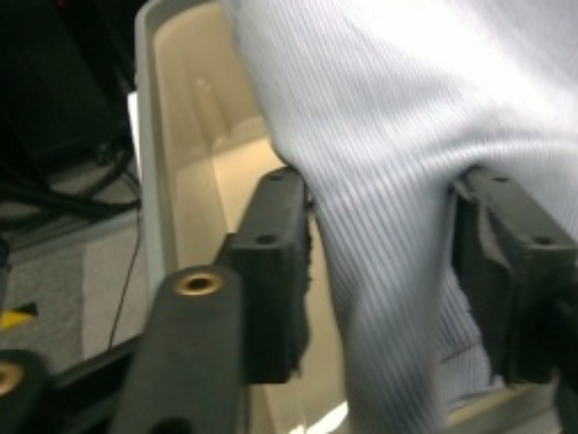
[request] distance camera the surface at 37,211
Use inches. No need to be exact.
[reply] About 53 in.
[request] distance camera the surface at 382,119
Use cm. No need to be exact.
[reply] About 10 cm.
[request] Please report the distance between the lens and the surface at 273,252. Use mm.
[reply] About 79 mm.
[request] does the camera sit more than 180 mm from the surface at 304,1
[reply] No.
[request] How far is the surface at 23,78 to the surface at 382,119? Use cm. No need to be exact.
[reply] About 138 cm.
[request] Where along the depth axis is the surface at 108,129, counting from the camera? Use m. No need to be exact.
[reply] About 1.48 m.
